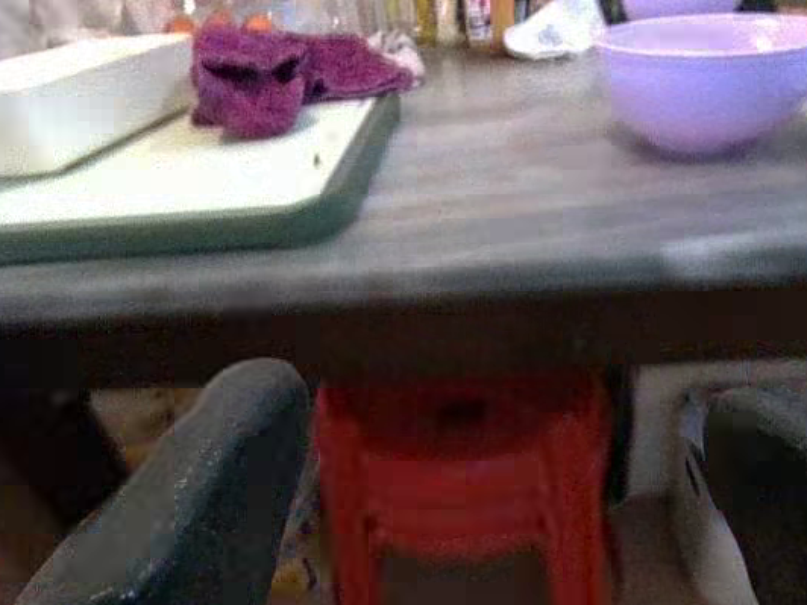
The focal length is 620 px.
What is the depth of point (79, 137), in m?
0.388
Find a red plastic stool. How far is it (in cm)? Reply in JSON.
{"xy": [463, 470], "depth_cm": 55.3}
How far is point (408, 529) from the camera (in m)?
0.582
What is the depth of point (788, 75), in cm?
31.9
